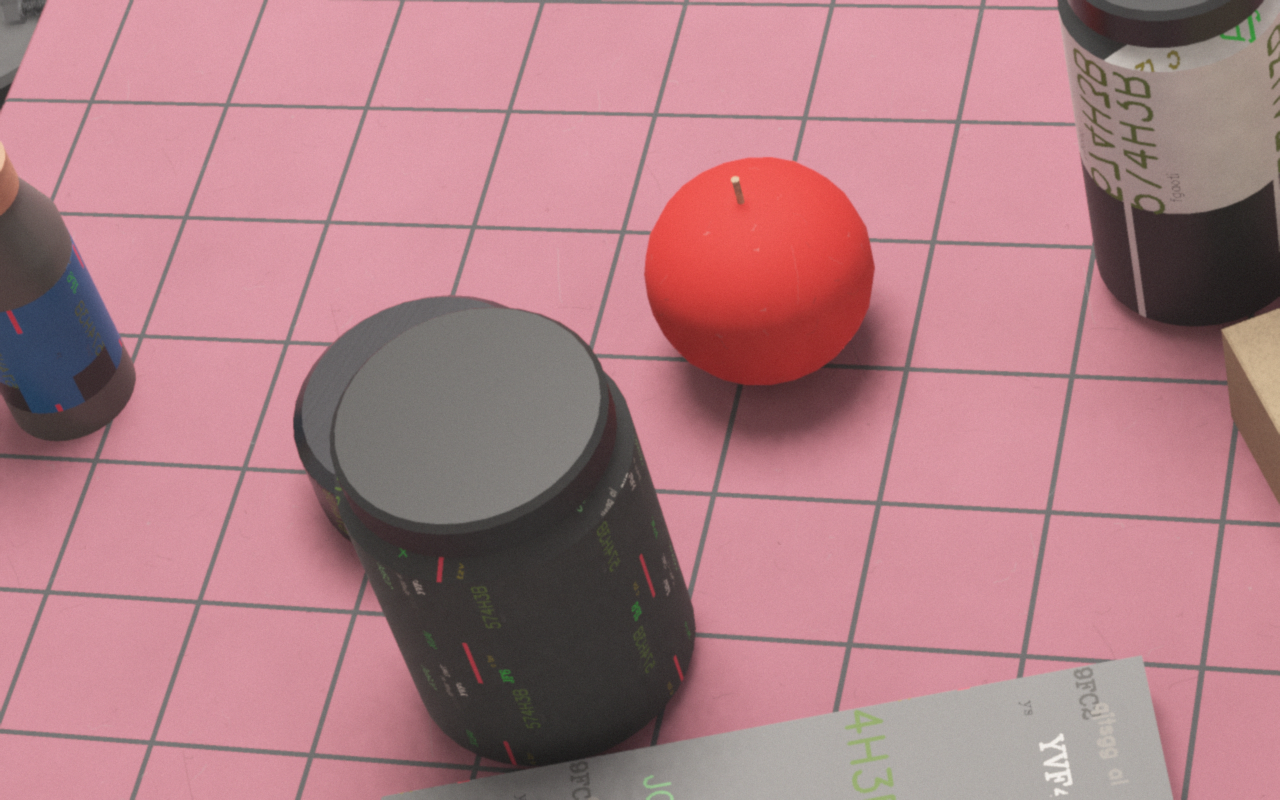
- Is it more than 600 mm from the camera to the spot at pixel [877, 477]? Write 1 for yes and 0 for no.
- 1
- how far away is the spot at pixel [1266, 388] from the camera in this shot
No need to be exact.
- It's 1026 mm away.
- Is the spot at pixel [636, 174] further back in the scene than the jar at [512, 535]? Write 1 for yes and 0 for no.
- 1
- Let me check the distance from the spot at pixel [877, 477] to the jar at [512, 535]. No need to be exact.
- The distance is about 167 mm.
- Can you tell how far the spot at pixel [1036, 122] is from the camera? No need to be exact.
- Around 1166 mm.
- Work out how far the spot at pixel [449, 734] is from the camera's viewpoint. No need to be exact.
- 1050 mm or so.
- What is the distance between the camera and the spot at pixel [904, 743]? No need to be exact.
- I'd estimate 1004 mm.
